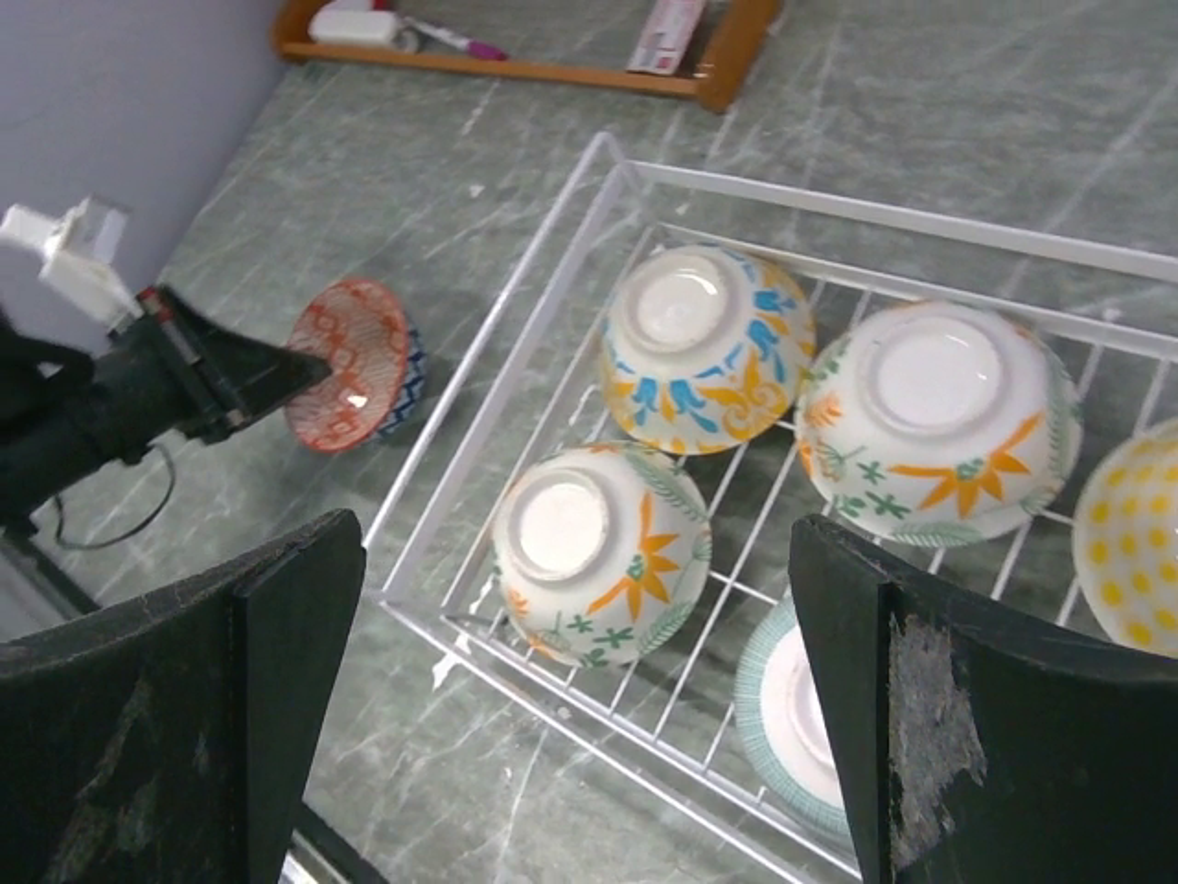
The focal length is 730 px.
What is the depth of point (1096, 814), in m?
0.060
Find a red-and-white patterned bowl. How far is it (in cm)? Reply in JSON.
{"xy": [354, 326], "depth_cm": 50.8}
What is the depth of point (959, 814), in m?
0.078
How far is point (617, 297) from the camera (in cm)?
37.7
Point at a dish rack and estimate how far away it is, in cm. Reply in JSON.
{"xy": [685, 744], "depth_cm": 37.7}
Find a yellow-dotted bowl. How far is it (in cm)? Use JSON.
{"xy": [1127, 511], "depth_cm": 27.3}
